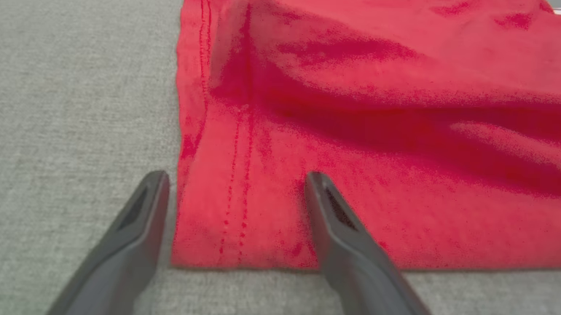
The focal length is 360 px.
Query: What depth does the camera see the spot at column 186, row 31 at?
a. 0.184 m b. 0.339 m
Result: a
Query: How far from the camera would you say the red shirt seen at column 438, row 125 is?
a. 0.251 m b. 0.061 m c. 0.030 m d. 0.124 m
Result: d
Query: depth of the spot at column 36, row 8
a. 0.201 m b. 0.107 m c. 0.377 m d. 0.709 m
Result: a
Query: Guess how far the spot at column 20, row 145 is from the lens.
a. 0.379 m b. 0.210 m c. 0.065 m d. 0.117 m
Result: d
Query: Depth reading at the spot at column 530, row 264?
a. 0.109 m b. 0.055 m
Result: a
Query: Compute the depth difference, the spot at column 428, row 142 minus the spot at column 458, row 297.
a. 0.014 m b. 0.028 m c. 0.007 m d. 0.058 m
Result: b
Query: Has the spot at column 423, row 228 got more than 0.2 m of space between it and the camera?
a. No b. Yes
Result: a
